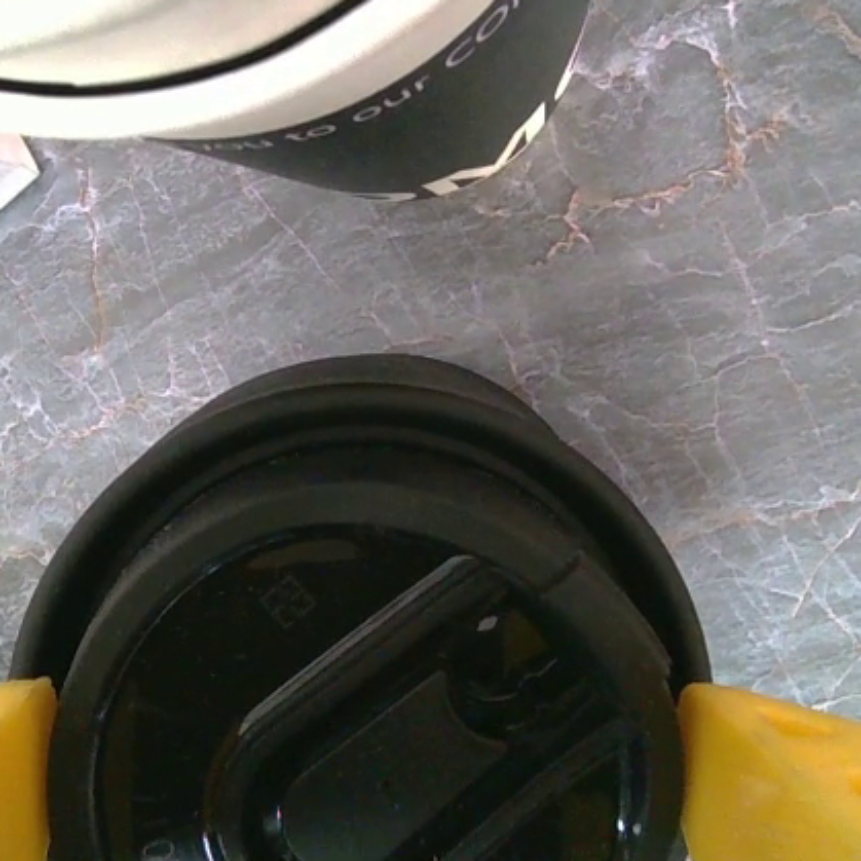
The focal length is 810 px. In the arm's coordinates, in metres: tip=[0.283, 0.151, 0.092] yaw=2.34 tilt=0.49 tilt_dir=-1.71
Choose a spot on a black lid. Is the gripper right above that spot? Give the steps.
Black lid: at (366, 644)
Going straight down, the gripper lands at: (371, 722)
Offset right in the picture: about 0.002 m
Offset up in the picture: about 0.012 m
Picture right, in the arm's axes = (cos(yaw), sin(yaw)) = (cos(2.34), sin(2.34)) = (-0.696, 0.718)
Picture up, in the arm's axes = (-sin(yaw), cos(yaw)) = (-0.718, -0.696)
Move = offset right * picture right + offset up * picture up = 0.002 * (-0.696, 0.718) + 0.012 * (-0.718, -0.696) = (-0.010, -0.007) m
Target = tip + move = (0.283, 0.151) + (-0.010, -0.007) = (0.273, 0.144) m
Distance to move = sqrt((-0.010)^2 + (-0.007)^2) = 0.012 m
Lined up (within 0.02 m)? 0.012 < 0.02, so yes
